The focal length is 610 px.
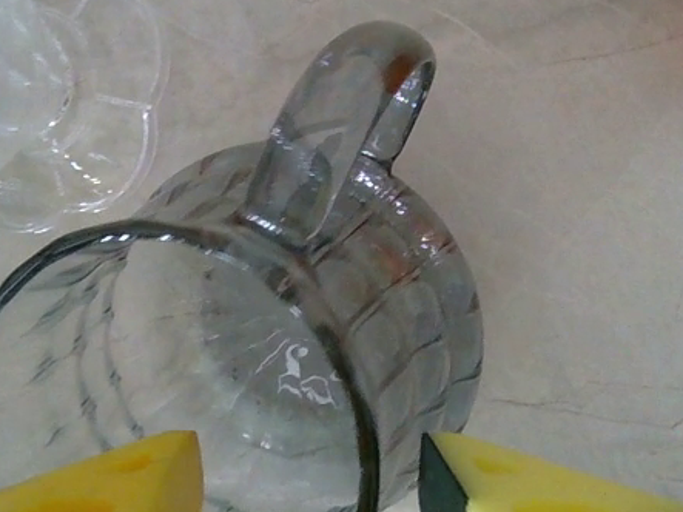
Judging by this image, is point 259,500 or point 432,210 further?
point 259,500

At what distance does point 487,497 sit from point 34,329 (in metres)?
0.09

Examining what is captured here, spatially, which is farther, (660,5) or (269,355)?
(269,355)

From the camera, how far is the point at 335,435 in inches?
7.59

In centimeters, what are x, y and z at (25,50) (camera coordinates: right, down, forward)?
(-10.8, -7.0, 19.7)

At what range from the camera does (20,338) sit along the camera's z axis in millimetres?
110

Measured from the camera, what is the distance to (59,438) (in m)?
0.13

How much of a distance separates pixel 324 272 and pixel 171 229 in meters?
0.03

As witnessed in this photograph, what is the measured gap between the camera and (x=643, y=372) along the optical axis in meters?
0.17

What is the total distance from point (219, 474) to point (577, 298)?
0.13m

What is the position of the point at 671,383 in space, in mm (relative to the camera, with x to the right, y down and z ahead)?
(90, 35, 172)

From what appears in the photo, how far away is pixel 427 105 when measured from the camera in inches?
6.89

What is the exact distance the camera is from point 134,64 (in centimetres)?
19.1

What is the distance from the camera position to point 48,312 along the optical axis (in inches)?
4.58

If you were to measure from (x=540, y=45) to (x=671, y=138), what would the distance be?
0.139 ft

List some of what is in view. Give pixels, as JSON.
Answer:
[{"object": "grey glass dripper", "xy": [281, 327]}]

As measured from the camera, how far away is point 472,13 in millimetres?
170

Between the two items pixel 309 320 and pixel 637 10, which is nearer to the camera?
pixel 309 320
